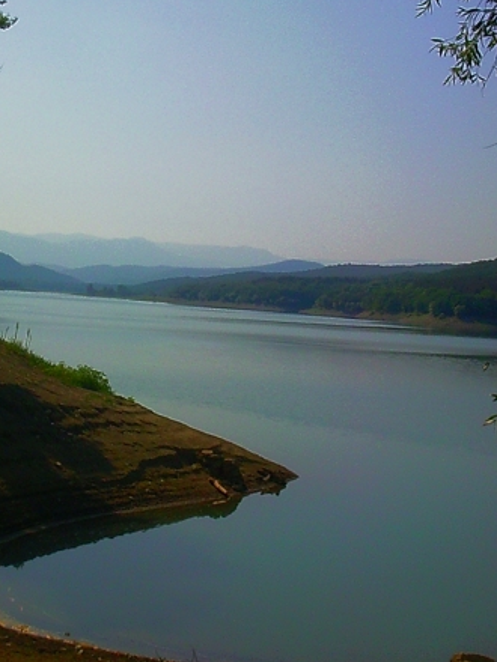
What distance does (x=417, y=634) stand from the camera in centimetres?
1244

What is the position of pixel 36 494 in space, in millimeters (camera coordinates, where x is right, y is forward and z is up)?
(-4061, 15964, -3104)

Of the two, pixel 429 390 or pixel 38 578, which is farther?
pixel 429 390

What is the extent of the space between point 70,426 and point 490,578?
9640 millimetres

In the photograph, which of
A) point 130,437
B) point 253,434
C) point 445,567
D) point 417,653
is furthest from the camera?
point 253,434

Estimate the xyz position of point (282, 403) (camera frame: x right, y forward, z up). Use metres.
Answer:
(1.38, 34.29, -2.96)

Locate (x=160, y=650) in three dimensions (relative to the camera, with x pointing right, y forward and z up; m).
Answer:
(-1.13, 10.86, -4.04)

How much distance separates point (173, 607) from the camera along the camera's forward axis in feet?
41.3

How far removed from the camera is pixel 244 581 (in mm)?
14010

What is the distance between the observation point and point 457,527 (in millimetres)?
18437

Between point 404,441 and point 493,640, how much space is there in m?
15.9

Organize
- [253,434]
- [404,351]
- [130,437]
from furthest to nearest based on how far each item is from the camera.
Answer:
[404,351] → [253,434] → [130,437]

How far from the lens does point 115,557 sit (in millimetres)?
14604

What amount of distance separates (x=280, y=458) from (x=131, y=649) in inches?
541

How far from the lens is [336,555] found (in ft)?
51.7

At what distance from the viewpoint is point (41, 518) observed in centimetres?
1541

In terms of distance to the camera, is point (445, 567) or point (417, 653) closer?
point (417, 653)

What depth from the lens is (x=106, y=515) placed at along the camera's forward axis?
54.8 ft

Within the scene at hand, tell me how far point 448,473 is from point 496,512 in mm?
3972

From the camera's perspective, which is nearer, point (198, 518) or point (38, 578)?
point (38, 578)

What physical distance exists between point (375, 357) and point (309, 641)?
163 feet

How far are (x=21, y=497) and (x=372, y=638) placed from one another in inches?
276

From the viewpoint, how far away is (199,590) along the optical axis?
13.4 metres
